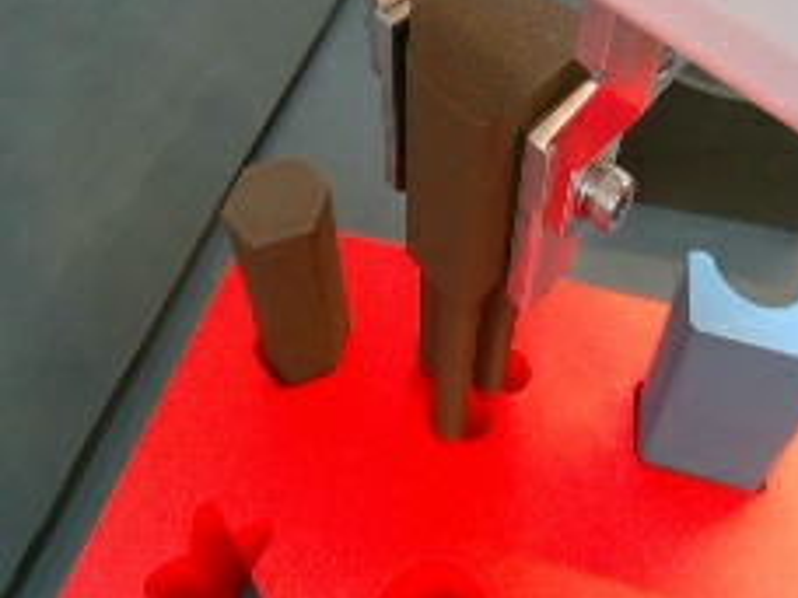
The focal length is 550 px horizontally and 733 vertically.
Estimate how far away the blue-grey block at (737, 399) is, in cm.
15.4
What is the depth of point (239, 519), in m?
0.170
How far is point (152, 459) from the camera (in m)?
0.181
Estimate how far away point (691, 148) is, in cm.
29.0
